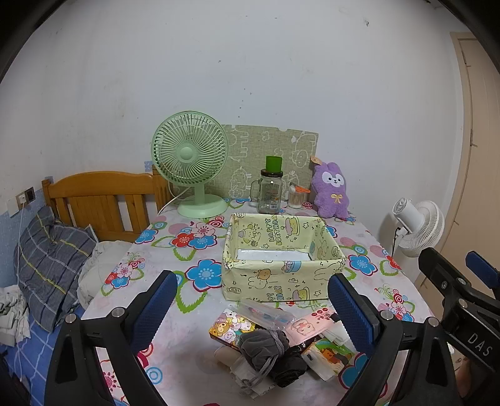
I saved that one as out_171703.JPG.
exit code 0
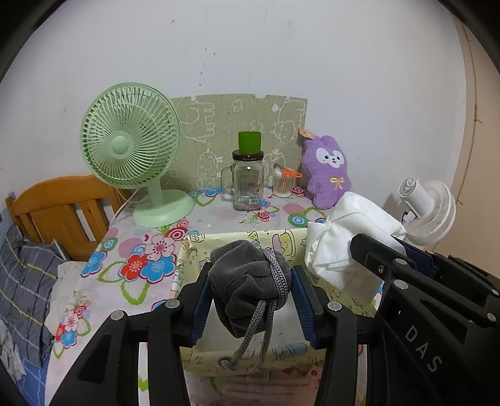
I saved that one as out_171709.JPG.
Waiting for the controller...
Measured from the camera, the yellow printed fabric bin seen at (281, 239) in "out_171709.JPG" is 0.25 metres away.
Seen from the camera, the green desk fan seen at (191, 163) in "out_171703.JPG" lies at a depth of 0.47 metres.
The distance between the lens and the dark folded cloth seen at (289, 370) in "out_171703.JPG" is 0.17 metres.
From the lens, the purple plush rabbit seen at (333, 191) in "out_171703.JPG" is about 0.62 metres away.
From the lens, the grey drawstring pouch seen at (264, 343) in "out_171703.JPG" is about 0.19 metres away.
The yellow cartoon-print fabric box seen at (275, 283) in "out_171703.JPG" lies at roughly 0.29 metres from the camera.
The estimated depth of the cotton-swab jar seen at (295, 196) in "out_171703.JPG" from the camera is 0.67 metres.
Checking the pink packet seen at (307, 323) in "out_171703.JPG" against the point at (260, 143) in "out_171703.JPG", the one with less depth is the pink packet seen at (307, 323) in "out_171703.JPG".
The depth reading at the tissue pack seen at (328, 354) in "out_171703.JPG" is 0.18 metres.
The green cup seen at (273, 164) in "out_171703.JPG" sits 0.58 metres from the camera.
